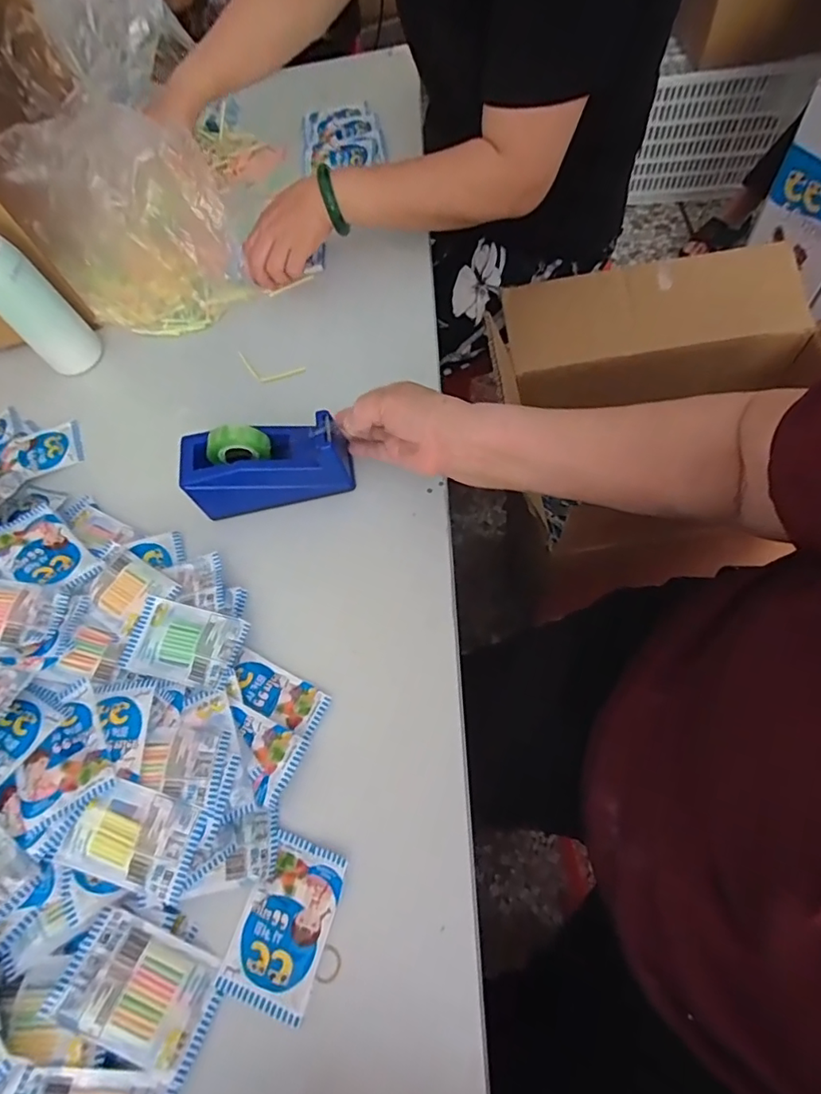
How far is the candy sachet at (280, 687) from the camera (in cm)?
44.6
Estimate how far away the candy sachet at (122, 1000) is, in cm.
36.0
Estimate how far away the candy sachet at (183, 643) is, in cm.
46.1
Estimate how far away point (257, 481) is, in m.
0.477
